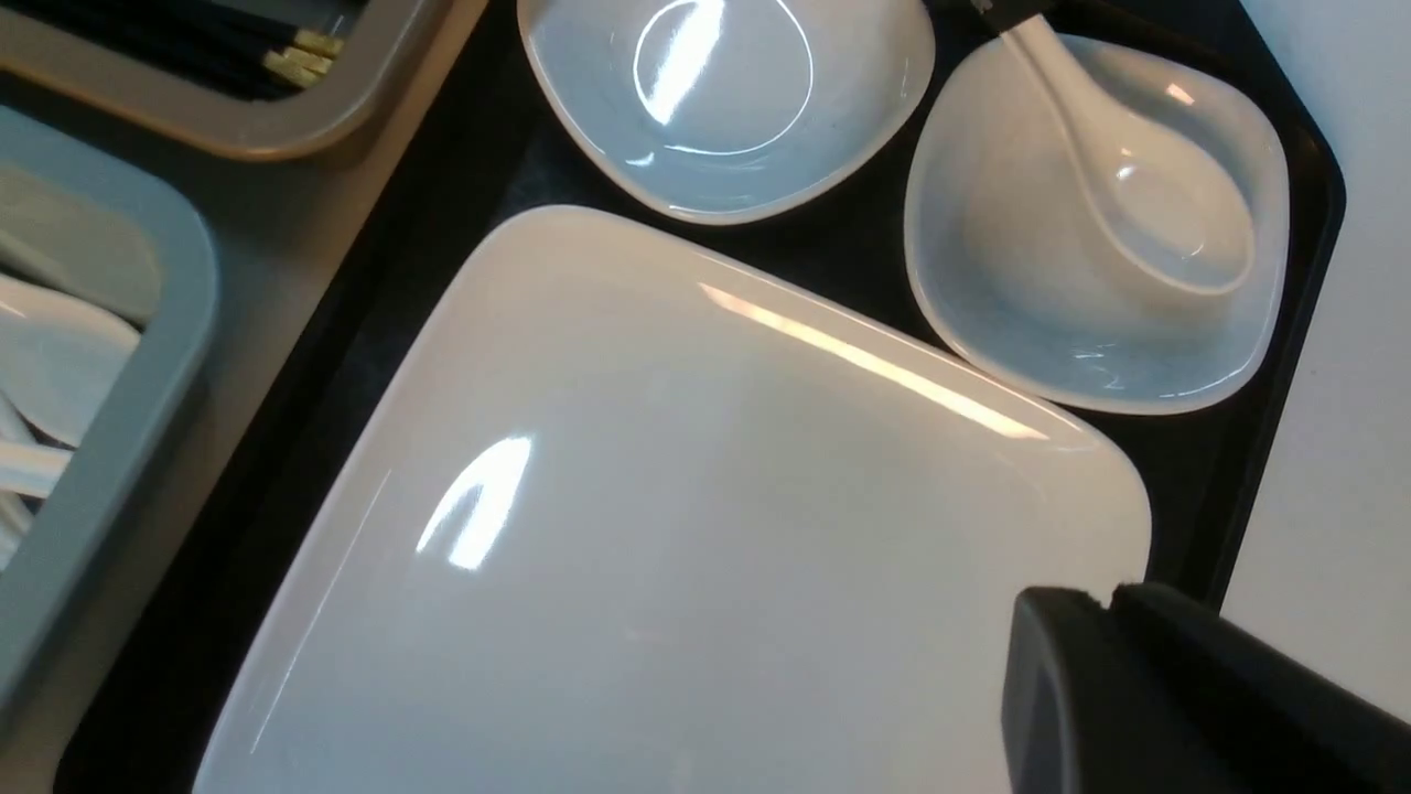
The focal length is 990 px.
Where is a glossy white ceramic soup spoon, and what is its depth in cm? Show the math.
Pixel: (66, 343)
Edges: (19, 409), (74, 299)
Apparent size = sqrt((74 - 19)^2 + (409 - 299)^2) = 123 px
Physical size: about 3.7 cm
Depth = focal length * physical size / apparent size = 990 * 3.7 / 123 = 29.8 cm
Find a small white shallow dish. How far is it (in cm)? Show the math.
Pixel: (728, 100)
Edges: (556, 112), (912, 112)
Apparent size = 912 - 556 = 356 px
Physical size: about 11.6 cm
Depth = focal length * physical size / apparent size = 990 * 11.6 / 356 = 32.3 cm
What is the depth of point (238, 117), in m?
0.250
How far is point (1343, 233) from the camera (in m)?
0.352
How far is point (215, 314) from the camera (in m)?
0.241
